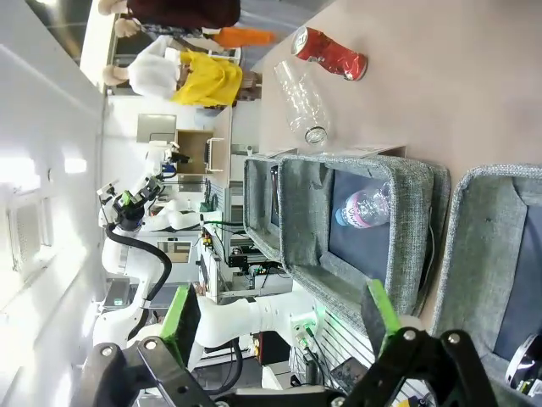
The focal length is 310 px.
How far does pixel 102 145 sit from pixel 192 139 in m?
3.398

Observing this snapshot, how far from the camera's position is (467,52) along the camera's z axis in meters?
0.271

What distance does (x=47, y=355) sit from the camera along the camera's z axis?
2.241 meters

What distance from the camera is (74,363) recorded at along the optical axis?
287.1cm

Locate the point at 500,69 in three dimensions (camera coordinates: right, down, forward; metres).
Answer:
(0.243, -0.149, 0.232)

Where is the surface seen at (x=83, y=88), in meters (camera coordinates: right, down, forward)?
(-2.742, -1.778, 3.635)

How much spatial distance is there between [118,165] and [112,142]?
1.486 feet

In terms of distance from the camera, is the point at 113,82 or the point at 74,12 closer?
the point at 113,82

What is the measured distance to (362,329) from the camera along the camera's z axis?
0.369 meters

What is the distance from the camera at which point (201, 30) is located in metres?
1.685

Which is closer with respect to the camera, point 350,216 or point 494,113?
point 494,113

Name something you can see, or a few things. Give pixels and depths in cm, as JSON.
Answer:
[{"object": "red can", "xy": [332, 55], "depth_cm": 44.5}]

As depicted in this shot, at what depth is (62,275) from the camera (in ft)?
9.763

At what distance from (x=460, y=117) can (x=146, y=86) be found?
2.241m

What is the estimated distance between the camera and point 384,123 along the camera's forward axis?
43.0cm

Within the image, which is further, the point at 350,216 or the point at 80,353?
the point at 80,353

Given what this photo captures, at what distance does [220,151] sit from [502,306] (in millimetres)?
2176

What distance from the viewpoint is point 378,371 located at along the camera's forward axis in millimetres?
82
